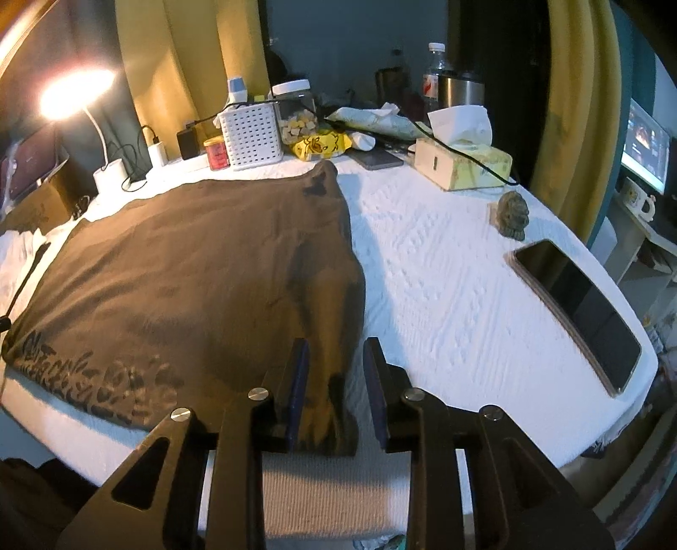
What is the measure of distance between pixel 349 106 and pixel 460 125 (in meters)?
0.439

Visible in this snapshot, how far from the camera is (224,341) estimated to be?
159mm

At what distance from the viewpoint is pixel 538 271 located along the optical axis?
17.7cm

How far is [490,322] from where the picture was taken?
0.161 m

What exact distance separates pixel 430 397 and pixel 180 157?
0.639 meters

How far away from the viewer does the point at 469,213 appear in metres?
0.262

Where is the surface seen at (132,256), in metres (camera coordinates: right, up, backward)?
(-0.238, 0.024, -0.241)

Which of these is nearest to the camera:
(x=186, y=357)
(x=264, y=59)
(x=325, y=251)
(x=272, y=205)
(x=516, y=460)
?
(x=516, y=460)

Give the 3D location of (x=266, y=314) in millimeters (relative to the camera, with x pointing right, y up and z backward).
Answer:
(-46, -26, -171)

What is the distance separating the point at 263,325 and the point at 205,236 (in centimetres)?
13.9

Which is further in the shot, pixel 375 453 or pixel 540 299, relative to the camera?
pixel 540 299

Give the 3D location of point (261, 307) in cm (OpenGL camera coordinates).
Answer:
(-5.0, -2.1, -17.6)

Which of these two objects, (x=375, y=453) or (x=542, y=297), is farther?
(x=542, y=297)

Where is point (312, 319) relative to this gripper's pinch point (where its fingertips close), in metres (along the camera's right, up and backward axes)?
(-0.015, 0.009, -0.037)

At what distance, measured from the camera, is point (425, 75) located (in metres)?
0.376

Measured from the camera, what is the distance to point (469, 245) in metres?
0.222

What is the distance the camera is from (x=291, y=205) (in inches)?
10.59

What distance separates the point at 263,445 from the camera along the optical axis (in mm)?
62

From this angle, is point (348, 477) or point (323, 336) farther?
point (323, 336)

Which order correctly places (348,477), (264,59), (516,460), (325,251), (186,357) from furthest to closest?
(264,59)
(325,251)
(186,357)
(348,477)
(516,460)

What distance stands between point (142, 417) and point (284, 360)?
109 millimetres

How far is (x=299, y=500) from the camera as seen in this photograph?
9.4cm

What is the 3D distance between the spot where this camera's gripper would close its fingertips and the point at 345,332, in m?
0.027

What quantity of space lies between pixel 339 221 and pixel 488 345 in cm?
16.7

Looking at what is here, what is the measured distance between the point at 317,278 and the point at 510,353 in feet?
0.483

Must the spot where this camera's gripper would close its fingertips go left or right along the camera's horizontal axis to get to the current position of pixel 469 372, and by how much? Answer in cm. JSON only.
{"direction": "right", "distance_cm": 8.2}

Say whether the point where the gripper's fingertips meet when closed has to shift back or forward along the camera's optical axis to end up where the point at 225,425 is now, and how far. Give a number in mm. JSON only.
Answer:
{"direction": "back", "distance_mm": 69}
